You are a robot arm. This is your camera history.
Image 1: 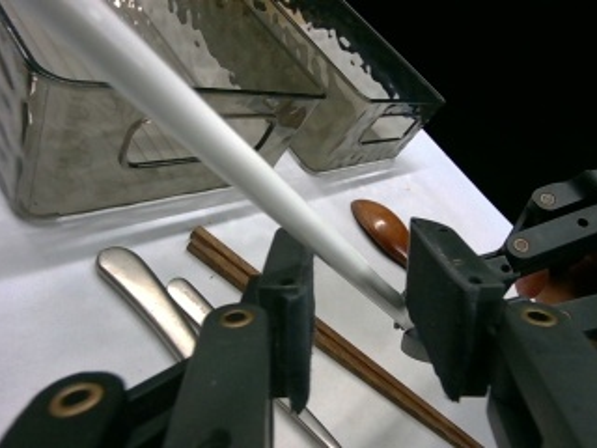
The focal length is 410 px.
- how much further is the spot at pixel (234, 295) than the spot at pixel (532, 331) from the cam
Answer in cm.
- I'd say 15.0cm.
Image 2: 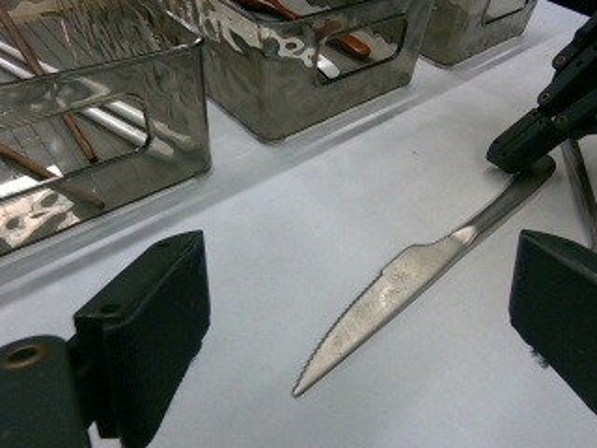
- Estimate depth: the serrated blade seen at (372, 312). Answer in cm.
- Roughly 18.4cm from the viewpoint.
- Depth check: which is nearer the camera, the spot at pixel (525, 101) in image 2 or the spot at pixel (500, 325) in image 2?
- The spot at pixel (500, 325) in image 2 is closest.
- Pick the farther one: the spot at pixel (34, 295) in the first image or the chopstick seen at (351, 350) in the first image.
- The chopstick seen at (351, 350) in the first image, I'd say.
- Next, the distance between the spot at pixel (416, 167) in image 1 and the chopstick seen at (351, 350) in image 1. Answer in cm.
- Roughly 27.5cm in a straight line.
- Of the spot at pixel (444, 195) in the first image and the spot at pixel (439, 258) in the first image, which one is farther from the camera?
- Farther: the spot at pixel (444, 195) in the first image
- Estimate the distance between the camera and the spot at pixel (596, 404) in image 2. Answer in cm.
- The spot at pixel (596, 404) in image 2 sits about 6.9cm away.
